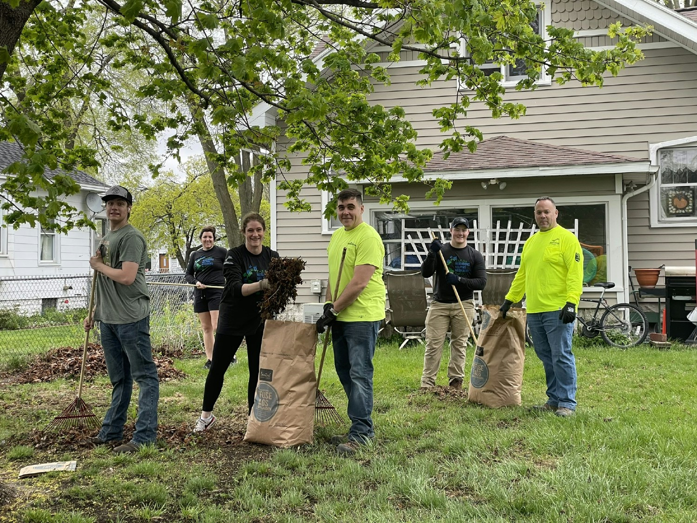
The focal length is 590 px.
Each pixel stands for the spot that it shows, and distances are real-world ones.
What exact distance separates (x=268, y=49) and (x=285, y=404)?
2.64 metres

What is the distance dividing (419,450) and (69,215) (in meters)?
4.86

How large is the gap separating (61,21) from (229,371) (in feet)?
15.7

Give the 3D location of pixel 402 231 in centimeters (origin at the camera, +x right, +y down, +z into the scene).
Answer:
(103, -57, 1116)

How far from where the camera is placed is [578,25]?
11.3 metres

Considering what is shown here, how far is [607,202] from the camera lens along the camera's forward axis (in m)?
10.1

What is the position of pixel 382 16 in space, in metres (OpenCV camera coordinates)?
(0.30, -2.17, 5.19)

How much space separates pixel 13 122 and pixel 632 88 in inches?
420

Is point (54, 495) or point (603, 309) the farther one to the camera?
point (603, 309)

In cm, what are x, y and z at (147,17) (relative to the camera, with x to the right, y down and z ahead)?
(-157, -190, 457)

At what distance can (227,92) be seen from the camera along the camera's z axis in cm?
631

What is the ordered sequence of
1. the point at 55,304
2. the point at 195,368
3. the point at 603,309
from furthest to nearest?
the point at 55,304, the point at 603,309, the point at 195,368

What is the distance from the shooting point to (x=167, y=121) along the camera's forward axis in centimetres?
593

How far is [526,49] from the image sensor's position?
17.5 ft

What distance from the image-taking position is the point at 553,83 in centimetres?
1116

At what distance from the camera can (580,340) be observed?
386 inches

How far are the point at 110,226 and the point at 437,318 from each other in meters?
3.67

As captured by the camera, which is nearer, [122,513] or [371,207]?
[122,513]

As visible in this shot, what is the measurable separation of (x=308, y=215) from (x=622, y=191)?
5880 mm

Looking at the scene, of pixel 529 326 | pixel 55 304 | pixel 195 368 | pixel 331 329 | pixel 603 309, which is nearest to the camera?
pixel 331 329

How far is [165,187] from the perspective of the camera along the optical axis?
32.7 meters

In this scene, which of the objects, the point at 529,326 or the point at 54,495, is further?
the point at 529,326

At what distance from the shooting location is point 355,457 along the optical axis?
4.36m
